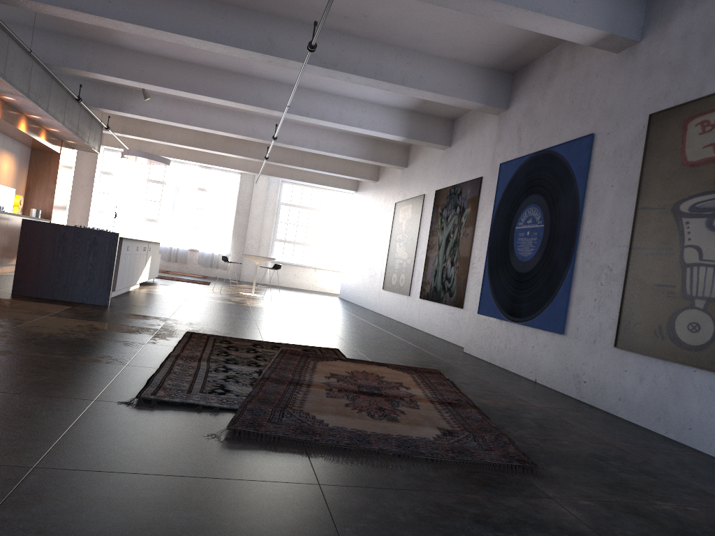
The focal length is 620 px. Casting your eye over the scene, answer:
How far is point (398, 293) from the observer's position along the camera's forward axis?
533 inches

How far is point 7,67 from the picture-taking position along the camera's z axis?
8.14m

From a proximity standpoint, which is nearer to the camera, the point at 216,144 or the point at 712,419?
the point at 712,419

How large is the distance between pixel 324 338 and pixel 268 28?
3996 mm

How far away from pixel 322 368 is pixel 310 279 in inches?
682

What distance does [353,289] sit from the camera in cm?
1821

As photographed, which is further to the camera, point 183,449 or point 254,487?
point 183,449

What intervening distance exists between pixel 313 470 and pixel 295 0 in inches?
242

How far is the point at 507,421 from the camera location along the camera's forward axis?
14.7 feet

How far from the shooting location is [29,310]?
21.6ft

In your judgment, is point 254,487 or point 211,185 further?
point 211,185

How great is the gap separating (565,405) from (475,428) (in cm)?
192

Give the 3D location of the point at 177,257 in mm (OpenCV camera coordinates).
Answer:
(-7079, -833, 21160)

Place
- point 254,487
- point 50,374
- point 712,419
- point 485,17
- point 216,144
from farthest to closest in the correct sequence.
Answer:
1. point 216,144
2. point 485,17
3. point 712,419
4. point 50,374
5. point 254,487

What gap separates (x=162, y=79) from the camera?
10.2m

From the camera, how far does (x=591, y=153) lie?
641 centimetres

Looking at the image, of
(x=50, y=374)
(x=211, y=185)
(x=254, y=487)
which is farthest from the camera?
(x=211, y=185)

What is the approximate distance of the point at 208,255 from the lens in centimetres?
2128

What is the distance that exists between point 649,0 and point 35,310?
272 inches

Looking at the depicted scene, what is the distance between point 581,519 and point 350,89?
29.7ft

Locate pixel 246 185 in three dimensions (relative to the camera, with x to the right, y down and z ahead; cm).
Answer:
(-484, -336, 2172)

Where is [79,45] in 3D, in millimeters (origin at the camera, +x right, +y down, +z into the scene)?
(-4885, -3792, 9909)

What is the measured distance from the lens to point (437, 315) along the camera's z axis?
10904 millimetres
